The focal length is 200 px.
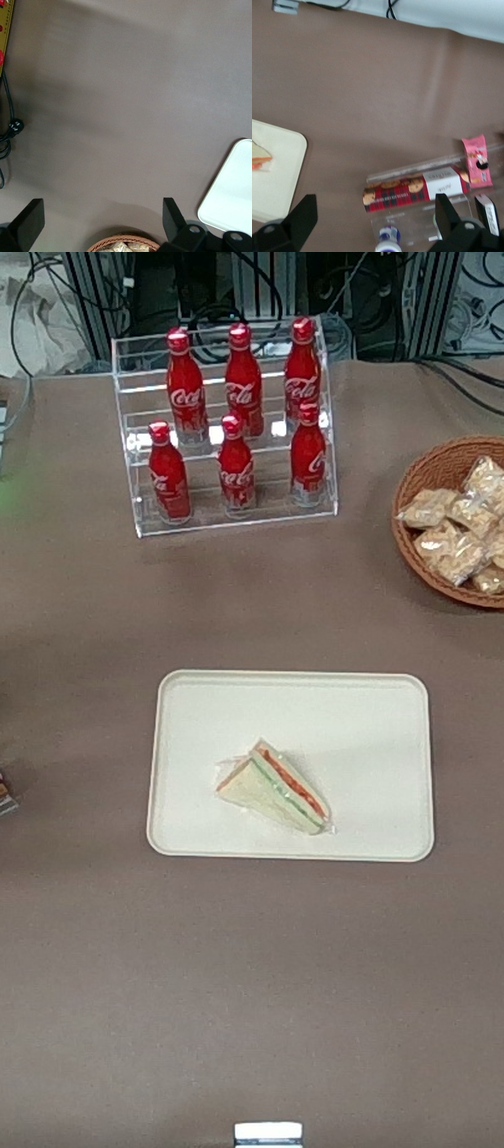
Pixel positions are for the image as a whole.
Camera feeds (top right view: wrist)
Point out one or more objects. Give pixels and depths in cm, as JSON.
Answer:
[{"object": "tray", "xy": [278, 178], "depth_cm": 58.3}, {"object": "red plaid cookie box", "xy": [404, 191], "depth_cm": 44.0}, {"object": "small yogurt cup", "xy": [388, 239], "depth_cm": 41.6}]

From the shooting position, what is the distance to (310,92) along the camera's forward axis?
58.0 cm

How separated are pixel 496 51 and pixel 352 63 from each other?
0.400 meters

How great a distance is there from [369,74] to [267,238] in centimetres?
51.0

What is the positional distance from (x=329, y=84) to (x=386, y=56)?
0.174 meters

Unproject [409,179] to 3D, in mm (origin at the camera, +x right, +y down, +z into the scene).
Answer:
(76, 128, 481)

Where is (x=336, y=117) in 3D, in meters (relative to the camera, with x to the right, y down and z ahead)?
(-0.115, -0.024, 0.572)

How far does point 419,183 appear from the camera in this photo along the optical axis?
0.438 meters

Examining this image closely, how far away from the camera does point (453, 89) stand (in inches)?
21.31

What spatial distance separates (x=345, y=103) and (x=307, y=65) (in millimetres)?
154

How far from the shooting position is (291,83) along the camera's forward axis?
23.04 inches

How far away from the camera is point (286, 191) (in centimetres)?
58.1

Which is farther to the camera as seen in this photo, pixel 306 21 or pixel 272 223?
pixel 306 21

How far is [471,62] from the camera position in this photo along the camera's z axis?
1.761 feet

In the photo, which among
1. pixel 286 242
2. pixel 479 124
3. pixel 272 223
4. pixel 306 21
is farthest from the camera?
pixel 306 21

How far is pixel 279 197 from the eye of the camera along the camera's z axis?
0.583 m

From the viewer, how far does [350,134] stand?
568 millimetres

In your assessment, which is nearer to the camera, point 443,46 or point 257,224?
point 443,46
